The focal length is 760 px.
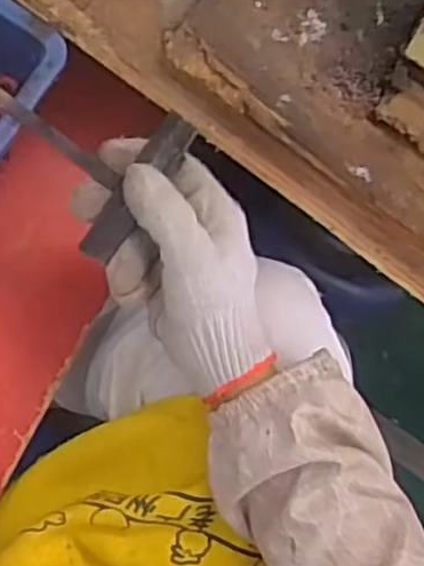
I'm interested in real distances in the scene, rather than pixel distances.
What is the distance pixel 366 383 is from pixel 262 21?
109.7 centimetres

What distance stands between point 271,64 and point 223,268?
146 millimetres

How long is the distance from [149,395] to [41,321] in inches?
3.68

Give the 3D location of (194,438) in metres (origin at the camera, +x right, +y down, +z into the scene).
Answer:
(-0.011, 0.095, 0.459)

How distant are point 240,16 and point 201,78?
0.05 m

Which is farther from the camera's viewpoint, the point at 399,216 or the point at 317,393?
the point at 399,216

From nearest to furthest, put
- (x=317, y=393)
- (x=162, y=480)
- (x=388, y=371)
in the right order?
(x=317, y=393) < (x=162, y=480) < (x=388, y=371)

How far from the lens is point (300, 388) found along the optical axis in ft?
1.36

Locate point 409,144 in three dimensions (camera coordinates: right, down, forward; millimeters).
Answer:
(122, -85, 492)

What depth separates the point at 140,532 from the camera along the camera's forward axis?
18.18 inches

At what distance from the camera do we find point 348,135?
1.603 ft

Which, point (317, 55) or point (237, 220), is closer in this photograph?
point (237, 220)

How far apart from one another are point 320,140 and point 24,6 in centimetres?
20.3

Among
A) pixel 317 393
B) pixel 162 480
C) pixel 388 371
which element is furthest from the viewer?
pixel 388 371

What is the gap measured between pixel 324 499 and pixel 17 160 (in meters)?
0.30

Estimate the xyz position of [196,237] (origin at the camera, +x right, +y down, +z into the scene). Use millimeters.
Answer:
(-9, -24, 401)

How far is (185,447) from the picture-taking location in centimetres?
46.5

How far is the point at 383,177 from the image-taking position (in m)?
0.49

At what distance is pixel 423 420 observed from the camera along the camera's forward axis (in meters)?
1.44

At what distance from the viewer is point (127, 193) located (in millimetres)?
412

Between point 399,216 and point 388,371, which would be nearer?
point 399,216

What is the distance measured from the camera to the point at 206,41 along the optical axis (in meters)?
0.47

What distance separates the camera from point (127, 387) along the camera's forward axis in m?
0.50
